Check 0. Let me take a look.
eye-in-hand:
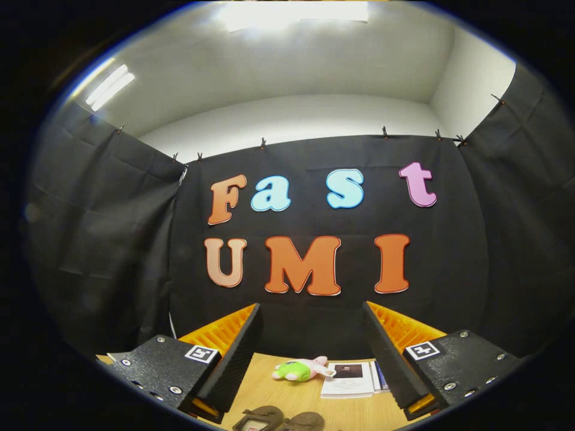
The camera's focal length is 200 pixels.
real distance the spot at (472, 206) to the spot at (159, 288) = 198.5 centimetres
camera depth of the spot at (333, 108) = 216.0 centimetres
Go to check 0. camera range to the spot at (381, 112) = 201.6 centimetres
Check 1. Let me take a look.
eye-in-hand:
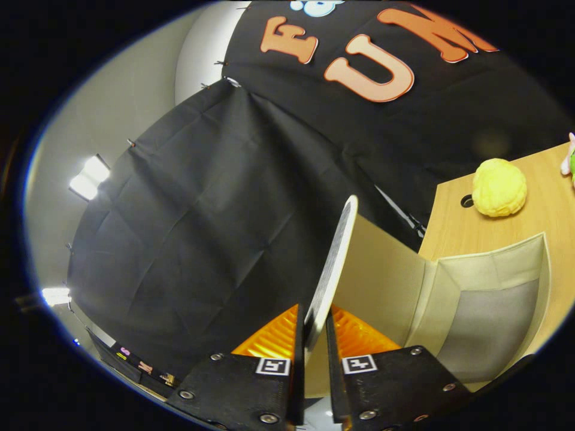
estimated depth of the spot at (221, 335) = 69.4 centimetres
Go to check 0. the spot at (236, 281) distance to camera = 99.4 centimetres
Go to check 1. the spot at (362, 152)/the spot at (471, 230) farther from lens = the spot at (362, 152)
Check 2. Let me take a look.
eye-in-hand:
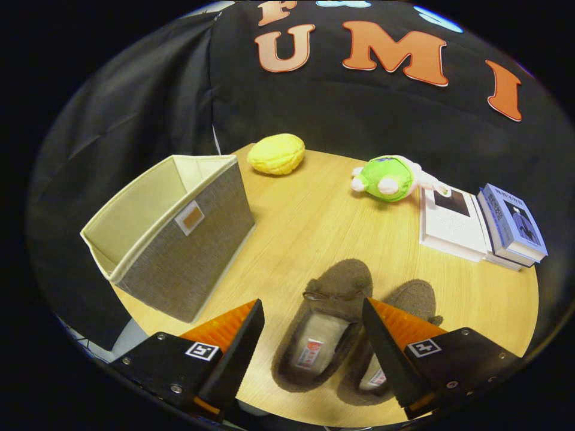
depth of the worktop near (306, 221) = 41.8 centimetres
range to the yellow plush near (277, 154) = 51.0 centimetres
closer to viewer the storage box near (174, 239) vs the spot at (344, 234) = the storage box near (174, 239)
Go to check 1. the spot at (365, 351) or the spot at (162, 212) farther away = the spot at (162, 212)
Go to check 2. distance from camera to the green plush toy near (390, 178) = 35.4 centimetres
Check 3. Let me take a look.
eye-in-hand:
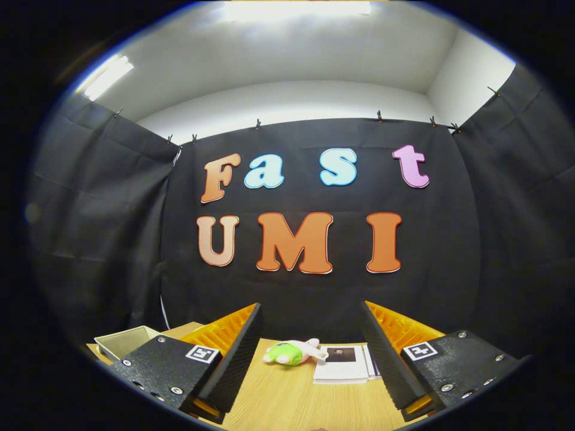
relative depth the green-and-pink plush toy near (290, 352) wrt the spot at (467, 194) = -27.7 centimetres
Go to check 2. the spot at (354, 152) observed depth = 72.0 centimetres
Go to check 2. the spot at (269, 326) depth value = 24.2 centimetres
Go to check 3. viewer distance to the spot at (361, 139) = 104.5 centimetres
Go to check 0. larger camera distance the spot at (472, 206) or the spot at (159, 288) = the spot at (159, 288)
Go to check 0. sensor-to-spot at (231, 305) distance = 94.8 centimetres
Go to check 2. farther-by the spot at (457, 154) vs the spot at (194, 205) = 23.3 centimetres
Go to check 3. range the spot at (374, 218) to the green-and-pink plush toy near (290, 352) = 74.3 centimetres
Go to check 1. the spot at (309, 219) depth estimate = 85.3 centimetres
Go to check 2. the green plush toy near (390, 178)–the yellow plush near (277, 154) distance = 30.2 centimetres
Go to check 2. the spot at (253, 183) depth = 55.7 centimetres
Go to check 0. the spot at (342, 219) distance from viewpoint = 94.5 centimetres
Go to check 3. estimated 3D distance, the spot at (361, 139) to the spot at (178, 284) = 153.6 centimetres
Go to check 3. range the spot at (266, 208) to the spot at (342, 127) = 76.3 centimetres
